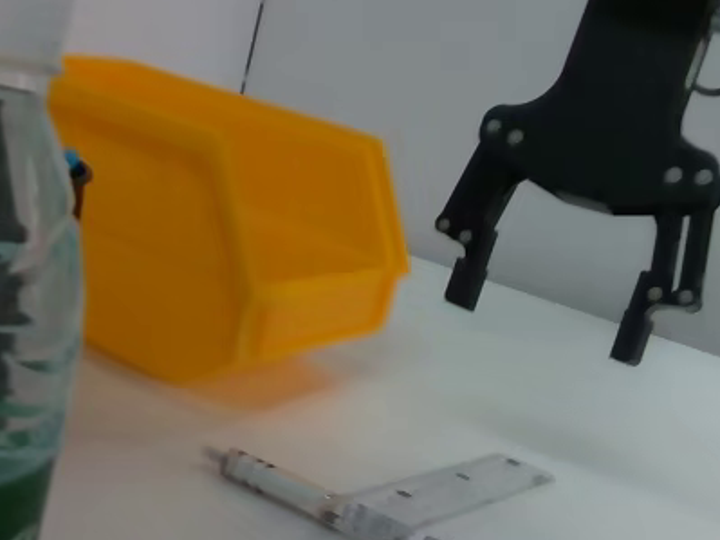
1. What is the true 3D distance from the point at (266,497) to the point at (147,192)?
5.8 inches
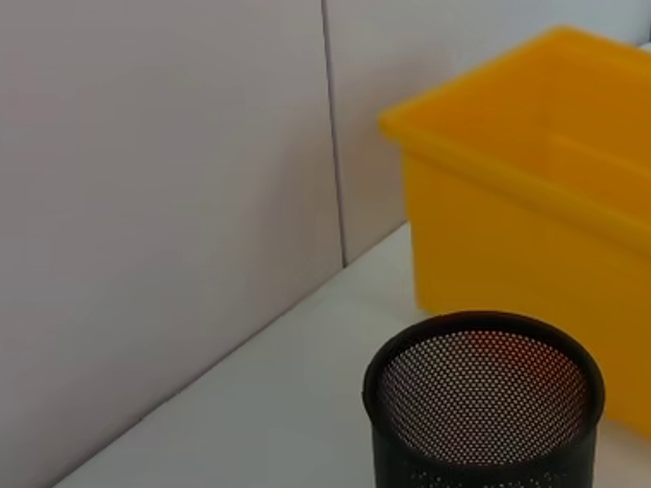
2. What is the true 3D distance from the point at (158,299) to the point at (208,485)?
3.5 inches
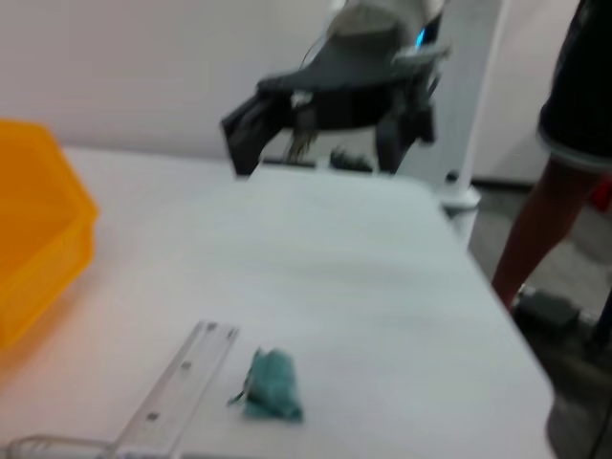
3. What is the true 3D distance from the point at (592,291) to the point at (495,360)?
75.9 inches
